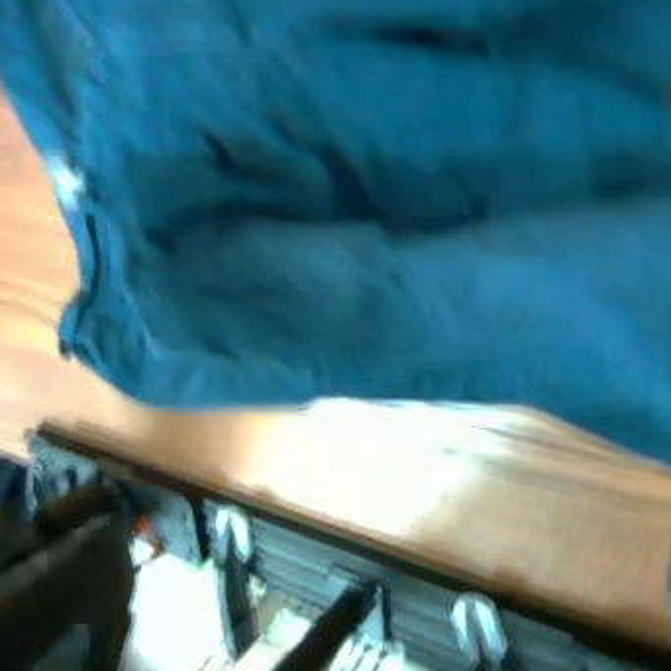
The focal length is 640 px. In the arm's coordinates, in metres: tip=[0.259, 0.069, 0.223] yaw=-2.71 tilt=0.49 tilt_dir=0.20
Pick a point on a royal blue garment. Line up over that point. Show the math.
Royal blue garment: pixel (399, 197)
Where the gripper would land: (647, 260)
Gap right in the image ≈ -0.132 m
Gap up in the image ≈ 0.015 m
Image right, in the arm's axes = (cos(yaw), sin(yaw)) = (cos(-2.71), sin(-2.71)) = (-0.908, -0.418)
Image up, in the arm's axes = (-sin(yaw), cos(yaw)) = (0.418, -0.908)
Move = gap right × image right + gap up × image up = -0.132 × (-0.908, -0.418) + 0.015 × (0.418, -0.908) = (0.126, 0.042) m
Target = tip + move = (0.259, 0.069) + (0.126, 0.042) = (0.385, 0.111) m
Length of the move = √(0.126² + 0.042²) = 0.133 m
Lined up before moving (within 0.02 m)? 0.133 ≥ 0.02, so no
